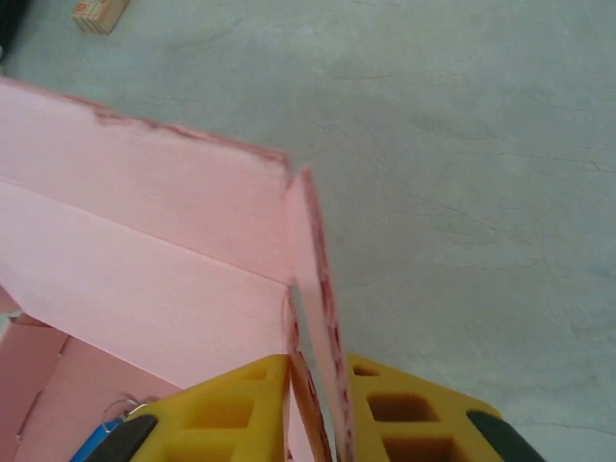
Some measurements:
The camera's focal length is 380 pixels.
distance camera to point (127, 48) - 29.8 cm
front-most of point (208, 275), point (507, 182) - point (208, 275)
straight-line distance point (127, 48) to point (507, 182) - 29.4 cm
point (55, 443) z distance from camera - 20.4 cm
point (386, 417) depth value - 7.2 cm
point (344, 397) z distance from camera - 6.7 cm
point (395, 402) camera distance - 7.1 cm
